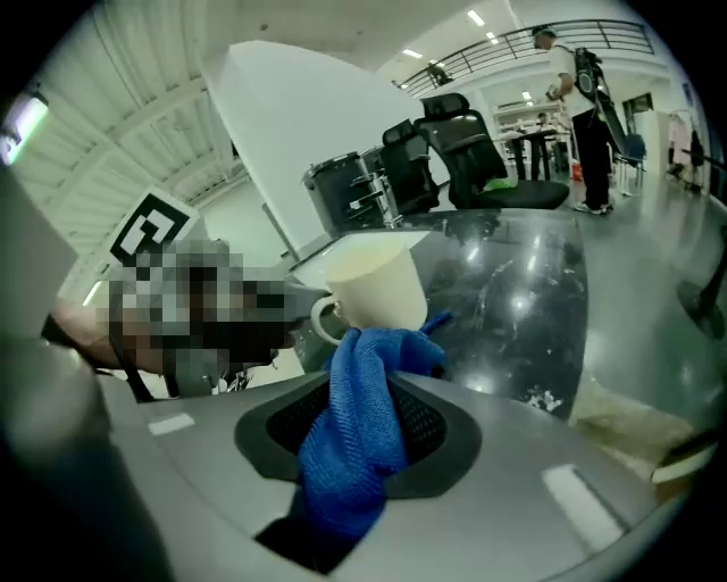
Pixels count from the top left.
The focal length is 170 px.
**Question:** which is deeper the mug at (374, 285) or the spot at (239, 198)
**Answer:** I think the spot at (239, 198).

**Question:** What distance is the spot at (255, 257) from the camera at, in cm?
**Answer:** I'd say 360.5 cm.

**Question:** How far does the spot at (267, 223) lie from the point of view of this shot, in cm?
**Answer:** Close to 362.8 cm.

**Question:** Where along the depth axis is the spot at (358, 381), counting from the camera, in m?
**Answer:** It's roughly 0.084 m from the lens.

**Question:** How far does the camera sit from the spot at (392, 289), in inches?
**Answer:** Maybe 5.4 in.

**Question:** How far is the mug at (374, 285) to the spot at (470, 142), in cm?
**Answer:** 72.8 cm or so.

